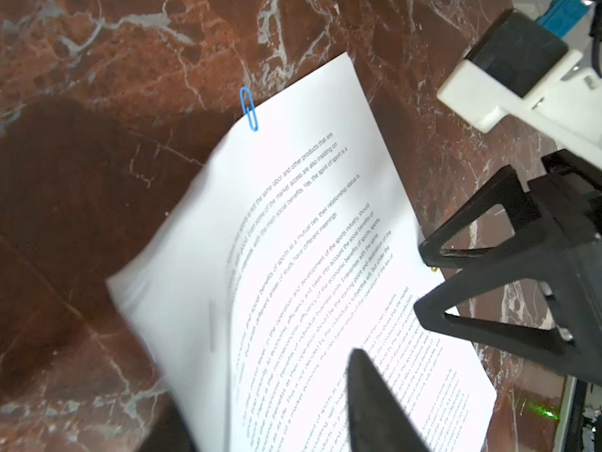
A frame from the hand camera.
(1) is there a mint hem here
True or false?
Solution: false
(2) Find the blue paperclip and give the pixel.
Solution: (249, 108)
